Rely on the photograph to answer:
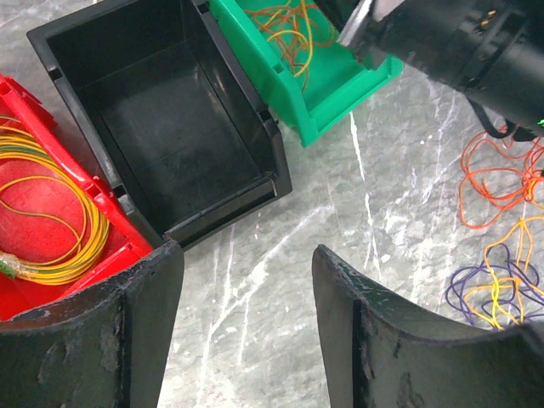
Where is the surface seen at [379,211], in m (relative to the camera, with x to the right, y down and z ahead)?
(0.103, 0.007, 0.354)

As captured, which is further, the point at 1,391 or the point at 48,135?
the point at 48,135

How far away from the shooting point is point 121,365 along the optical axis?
8.4 centimetres

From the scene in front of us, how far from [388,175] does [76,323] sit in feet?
1.088

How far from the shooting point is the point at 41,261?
294 millimetres

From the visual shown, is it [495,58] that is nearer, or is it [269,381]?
[495,58]

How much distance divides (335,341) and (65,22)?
265mm

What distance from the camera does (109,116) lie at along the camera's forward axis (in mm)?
316

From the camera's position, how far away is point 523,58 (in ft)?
0.597

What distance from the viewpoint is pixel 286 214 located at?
33.7 cm

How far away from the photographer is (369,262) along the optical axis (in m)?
0.347

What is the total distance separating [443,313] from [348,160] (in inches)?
6.83

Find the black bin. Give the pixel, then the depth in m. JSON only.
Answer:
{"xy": [157, 119], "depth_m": 0.324}

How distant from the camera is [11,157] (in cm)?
29.6

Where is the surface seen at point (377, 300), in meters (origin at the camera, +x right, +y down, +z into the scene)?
(0.025, 0.023, 0.089)

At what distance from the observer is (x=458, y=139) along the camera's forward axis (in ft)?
1.236

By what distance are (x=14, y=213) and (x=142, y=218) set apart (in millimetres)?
133

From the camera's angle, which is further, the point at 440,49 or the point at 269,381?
the point at 269,381
